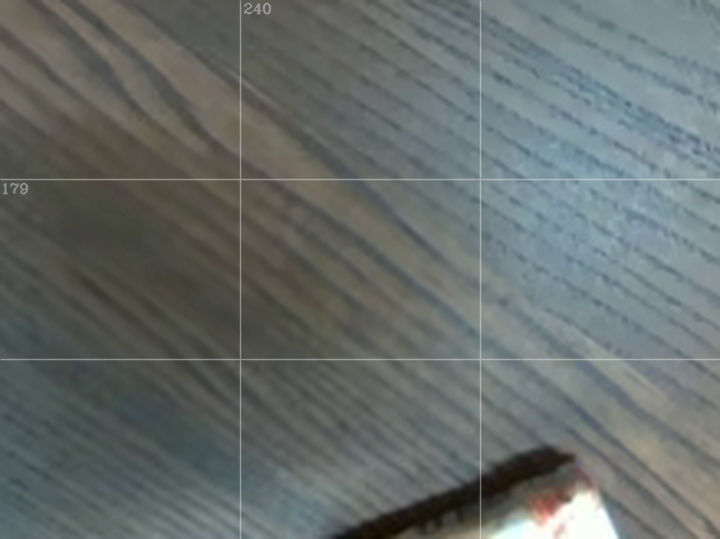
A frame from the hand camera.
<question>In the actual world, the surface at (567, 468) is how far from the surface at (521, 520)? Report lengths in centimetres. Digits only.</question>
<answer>3.0</answer>
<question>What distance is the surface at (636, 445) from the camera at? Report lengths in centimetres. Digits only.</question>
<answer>26.5</answer>
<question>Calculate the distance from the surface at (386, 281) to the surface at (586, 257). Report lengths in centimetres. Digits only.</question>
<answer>4.9</answer>
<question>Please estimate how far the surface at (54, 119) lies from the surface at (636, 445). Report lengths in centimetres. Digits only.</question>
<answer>15.9</answer>
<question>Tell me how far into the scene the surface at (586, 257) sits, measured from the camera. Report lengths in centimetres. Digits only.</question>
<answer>25.7</answer>
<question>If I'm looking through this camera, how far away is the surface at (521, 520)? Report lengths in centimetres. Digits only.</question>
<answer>23.9</answer>
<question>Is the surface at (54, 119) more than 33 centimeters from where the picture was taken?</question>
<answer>no</answer>
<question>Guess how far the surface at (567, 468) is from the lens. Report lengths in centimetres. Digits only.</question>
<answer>26.4</answer>
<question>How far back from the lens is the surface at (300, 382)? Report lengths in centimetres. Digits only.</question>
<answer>25.8</answer>
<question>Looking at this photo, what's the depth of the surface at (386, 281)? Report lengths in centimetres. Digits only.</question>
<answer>25.6</answer>
